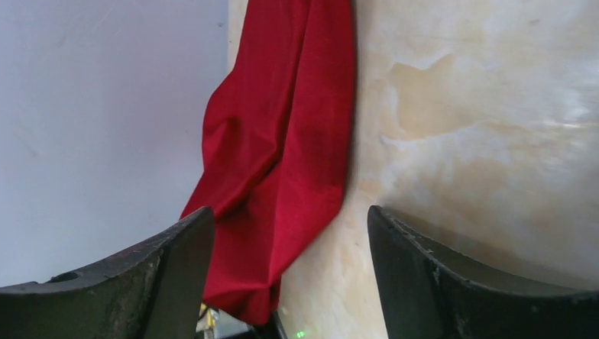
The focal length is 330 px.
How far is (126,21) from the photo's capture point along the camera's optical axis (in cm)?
38.8

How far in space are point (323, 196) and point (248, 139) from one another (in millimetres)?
101

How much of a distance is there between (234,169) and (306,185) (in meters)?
0.101

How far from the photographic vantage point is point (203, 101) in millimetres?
474

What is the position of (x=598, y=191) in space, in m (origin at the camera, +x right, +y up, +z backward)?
(0.065, -0.005, -0.071)

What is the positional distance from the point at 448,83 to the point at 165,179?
0.487 meters

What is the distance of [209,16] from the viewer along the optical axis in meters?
0.417

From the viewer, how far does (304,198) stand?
0.558ft

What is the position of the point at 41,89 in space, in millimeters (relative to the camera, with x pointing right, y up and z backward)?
(-310, 96, -392)

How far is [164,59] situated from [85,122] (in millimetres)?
134

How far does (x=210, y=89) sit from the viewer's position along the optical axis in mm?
467

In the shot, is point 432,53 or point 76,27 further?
point 76,27

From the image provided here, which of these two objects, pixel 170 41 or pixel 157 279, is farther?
pixel 170 41

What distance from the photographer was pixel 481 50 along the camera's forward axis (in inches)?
3.66

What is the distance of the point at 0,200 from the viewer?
0.440 m

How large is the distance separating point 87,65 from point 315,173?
37.5 cm

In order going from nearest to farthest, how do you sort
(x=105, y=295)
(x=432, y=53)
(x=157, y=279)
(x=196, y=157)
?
(x=105, y=295) → (x=157, y=279) → (x=432, y=53) → (x=196, y=157)

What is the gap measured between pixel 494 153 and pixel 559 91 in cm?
2.2

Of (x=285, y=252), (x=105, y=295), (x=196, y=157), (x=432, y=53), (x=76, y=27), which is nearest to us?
(x=105, y=295)

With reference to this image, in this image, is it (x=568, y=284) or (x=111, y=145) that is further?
(x=111, y=145)

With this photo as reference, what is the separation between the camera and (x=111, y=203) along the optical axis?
503 millimetres

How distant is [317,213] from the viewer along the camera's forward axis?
172 mm

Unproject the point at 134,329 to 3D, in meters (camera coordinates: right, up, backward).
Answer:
(-0.037, -0.036, -0.073)
